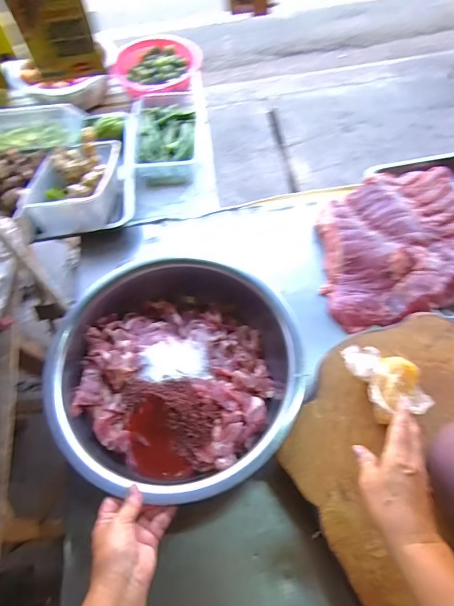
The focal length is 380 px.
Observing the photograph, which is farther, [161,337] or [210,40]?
[210,40]

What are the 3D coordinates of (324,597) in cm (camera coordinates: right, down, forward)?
(13.5, 40.8, 53.5)

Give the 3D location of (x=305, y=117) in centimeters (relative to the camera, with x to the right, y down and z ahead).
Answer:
(41.6, -98.2, 204.4)

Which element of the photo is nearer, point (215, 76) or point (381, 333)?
point (381, 333)

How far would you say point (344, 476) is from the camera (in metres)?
0.524

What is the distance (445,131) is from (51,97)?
5.893ft

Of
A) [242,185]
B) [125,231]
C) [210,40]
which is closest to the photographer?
[125,231]

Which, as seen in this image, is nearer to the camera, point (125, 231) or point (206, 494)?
point (206, 494)

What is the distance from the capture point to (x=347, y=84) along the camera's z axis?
6.914ft

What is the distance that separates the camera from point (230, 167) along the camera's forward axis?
1988 millimetres

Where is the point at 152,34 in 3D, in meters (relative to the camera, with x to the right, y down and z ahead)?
(-0.202, -0.725, 1.038)

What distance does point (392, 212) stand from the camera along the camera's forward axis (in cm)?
74.3

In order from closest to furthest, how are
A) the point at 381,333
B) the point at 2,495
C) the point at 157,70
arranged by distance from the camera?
the point at 2,495, the point at 381,333, the point at 157,70

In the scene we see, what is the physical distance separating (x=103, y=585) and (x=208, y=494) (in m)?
0.154

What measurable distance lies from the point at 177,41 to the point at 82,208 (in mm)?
617

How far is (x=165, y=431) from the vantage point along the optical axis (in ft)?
1.854

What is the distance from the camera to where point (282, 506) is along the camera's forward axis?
0.614 m

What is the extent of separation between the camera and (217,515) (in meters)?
0.590

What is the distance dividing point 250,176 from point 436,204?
1277mm

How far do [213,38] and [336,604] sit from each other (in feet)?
8.879

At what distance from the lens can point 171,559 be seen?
0.571m

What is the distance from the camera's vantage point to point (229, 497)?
59.7 cm

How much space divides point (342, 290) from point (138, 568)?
0.560 m
